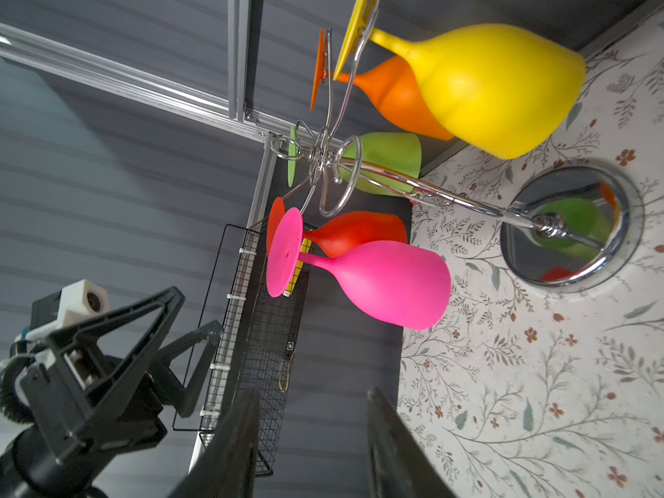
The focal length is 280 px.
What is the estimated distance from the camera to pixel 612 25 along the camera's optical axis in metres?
0.38

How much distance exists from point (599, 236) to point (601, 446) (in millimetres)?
195

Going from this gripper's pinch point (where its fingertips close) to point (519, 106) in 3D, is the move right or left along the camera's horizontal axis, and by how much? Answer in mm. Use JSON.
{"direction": "right", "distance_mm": 140}

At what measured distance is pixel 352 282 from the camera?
0.873 feet

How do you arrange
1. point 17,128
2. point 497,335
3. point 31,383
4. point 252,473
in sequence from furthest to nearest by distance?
point 17,128 > point 497,335 > point 31,383 > point 252,473

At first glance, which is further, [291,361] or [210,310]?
[210,310]

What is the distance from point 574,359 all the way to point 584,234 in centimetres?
12.9

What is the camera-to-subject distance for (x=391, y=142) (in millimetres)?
363

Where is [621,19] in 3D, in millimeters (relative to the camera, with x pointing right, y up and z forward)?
(357, 267, 370)

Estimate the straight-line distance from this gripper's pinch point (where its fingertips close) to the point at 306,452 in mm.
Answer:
586

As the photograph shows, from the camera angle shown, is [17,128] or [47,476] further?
[17,128]

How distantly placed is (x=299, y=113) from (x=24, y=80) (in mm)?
555

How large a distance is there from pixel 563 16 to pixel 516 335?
15.62 inches

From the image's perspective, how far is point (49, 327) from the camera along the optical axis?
0.21 meters

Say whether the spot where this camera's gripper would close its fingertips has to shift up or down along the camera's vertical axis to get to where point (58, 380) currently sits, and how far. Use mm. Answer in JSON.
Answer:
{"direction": "down", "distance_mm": 26}

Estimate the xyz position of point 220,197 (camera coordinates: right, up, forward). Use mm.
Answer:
(-250, 107, 599)

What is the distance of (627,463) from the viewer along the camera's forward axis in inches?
10.94

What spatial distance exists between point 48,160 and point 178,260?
303mm

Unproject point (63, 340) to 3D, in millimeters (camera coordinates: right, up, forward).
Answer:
(-176, -56, 171)

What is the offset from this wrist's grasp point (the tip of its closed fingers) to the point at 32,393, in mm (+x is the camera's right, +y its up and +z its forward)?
(-177, -35, 65)

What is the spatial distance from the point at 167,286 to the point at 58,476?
1.328 feet

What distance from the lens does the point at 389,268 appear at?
26.6cm

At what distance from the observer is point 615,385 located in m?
0.30

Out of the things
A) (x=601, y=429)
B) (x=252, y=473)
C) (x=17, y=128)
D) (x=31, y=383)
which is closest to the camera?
(x=252, y=473)

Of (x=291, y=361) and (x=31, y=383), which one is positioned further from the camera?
(x=291, y=361)

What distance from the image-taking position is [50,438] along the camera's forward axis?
0.496ft

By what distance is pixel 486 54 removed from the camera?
201 millimetres
